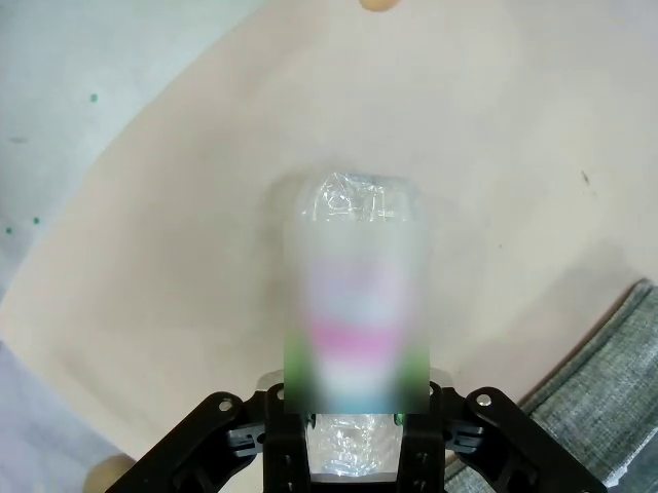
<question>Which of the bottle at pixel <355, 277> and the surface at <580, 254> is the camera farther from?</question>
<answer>the surface at <580, 254></answer>
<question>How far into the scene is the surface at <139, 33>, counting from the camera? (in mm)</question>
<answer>810 millimeters</answer>
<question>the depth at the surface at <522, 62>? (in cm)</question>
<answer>16 centimeters</answer>
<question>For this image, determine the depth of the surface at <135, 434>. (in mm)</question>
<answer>182 millimeters</answer>
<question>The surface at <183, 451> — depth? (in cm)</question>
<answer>8 centimeters</answer>
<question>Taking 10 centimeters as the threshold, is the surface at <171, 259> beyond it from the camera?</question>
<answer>yes</answer>
